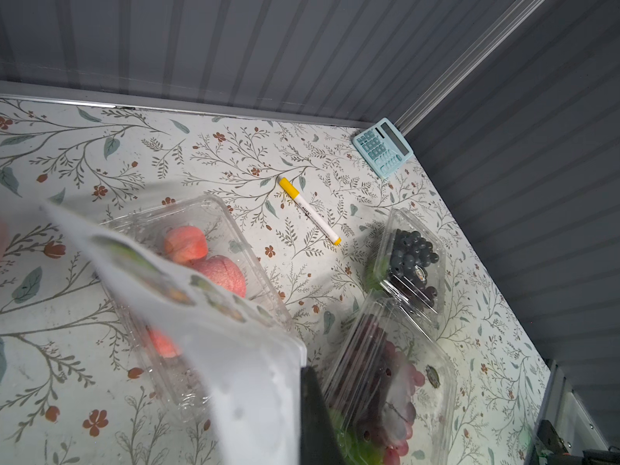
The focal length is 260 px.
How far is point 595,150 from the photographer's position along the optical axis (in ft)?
1.933

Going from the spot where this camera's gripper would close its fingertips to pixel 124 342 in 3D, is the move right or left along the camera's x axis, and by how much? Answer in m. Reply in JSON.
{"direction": "left", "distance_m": 0.171}

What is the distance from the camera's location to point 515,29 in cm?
64.6

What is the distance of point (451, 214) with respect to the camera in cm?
82.4

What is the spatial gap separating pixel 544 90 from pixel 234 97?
0.703 meters

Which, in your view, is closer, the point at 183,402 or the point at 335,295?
the point at 183,402

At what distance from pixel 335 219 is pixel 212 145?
238mm

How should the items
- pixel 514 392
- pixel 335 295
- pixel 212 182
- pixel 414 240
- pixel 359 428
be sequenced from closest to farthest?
1. pixel 359 428
2. pixel 212 182
3. pixel 335 295
4. pixel 414 240
5. pixel 514 392

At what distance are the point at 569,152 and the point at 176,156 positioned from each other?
0.818m

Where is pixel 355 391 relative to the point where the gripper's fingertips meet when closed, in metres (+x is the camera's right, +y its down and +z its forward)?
(0.054, 0.116, 0.199)

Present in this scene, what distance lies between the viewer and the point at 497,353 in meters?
0.573

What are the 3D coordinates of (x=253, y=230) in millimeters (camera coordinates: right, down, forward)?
(-82, -2, 371)

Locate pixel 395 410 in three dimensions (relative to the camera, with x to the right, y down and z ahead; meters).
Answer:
(0.094, 0.185, 0.295)

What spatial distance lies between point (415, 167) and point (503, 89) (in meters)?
0.264

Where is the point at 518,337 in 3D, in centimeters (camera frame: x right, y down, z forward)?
(50.0, 23.7, 65.3)

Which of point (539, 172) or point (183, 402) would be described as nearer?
point (183, 402)

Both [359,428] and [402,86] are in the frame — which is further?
[402,86]

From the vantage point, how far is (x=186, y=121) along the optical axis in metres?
0.389

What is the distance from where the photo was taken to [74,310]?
228mm

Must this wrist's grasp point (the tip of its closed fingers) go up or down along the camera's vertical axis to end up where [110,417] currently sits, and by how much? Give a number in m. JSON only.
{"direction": "down", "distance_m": 0.096}

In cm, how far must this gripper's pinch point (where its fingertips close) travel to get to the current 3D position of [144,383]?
21.9

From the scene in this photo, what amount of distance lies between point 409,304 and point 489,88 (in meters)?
0.628

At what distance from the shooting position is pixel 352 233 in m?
0.489

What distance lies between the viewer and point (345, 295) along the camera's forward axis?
1.354 feet

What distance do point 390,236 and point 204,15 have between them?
1.340 feet

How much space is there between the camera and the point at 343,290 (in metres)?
0.416

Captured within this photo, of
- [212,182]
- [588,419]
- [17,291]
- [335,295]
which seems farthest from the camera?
[588,419]
